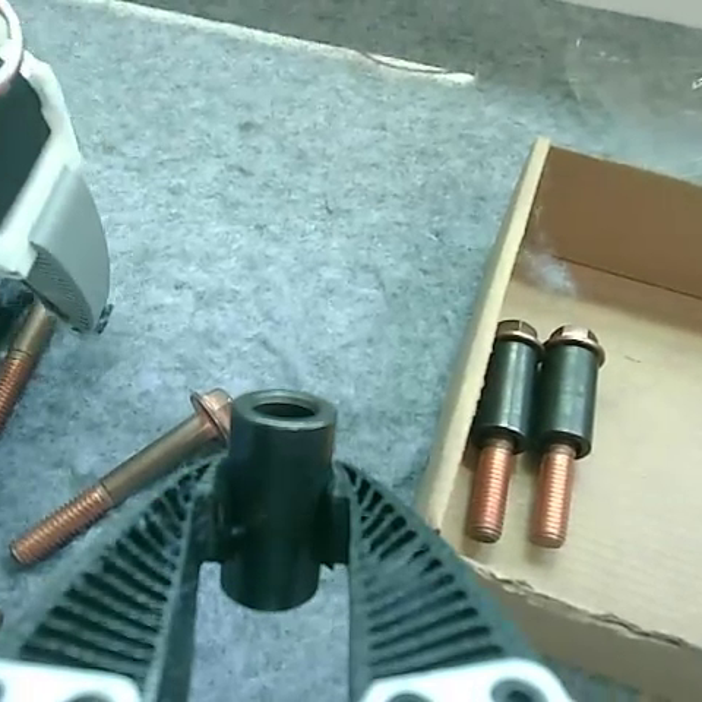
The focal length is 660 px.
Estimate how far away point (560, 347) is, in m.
0.216
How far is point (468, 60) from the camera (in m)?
0.346
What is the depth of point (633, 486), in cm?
20.8
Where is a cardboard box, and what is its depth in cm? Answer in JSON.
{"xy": [639, 256], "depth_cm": 24.9}
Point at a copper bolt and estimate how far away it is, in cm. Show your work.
Location: (208, 424)
Endpoints: (28, 564), (230, 400)
Apparent size = sqrt((230 - 28)^2 + (564 - 400)^2) = 260 px
Physical size: about 7.2 cm
Depth = focal length * physical size / apparent size = 660 * 7.2 / 260 = 18.3 cm
